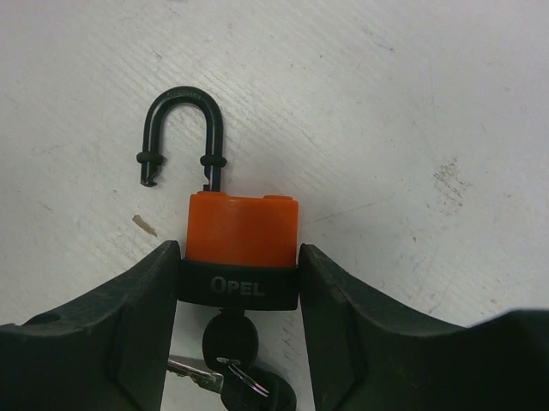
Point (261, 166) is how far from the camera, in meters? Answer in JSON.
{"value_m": 0.154}

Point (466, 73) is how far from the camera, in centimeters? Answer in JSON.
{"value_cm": 15.6}

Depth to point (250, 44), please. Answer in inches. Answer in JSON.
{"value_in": 5.9}

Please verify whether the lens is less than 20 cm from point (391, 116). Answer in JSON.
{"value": true}

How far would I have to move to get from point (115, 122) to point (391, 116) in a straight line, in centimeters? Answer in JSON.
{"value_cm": 11.3}

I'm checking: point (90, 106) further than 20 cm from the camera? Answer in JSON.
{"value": false}

